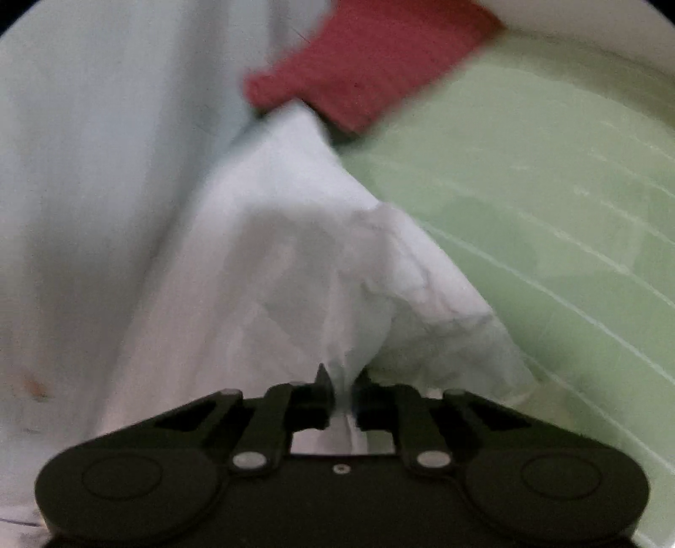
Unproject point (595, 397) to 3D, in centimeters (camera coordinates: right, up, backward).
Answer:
(13.6, -5.6, -12.4)

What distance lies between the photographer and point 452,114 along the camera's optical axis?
24.9cm

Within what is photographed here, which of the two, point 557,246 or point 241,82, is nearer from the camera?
point 557,246

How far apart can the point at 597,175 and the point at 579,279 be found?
0.281 feet

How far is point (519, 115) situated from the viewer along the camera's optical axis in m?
0.209

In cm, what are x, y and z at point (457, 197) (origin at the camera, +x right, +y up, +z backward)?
(8.5, 7.3, -21.7)

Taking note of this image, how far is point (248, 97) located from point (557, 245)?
1.194 ft

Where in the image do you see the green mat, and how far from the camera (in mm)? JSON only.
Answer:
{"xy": [549, 211], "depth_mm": 174}

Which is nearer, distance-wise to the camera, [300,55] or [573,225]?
[573,225]

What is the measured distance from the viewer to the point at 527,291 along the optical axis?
0.549 feet

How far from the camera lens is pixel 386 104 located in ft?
0.856

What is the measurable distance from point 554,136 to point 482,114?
0.237ft

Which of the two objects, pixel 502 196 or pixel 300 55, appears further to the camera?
pixel 300 55

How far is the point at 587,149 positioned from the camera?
0.167 m

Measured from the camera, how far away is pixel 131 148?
26.9 centimetres

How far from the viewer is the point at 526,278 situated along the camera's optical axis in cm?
17.0

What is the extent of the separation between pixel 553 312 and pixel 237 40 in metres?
0.421

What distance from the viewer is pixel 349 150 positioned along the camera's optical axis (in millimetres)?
303
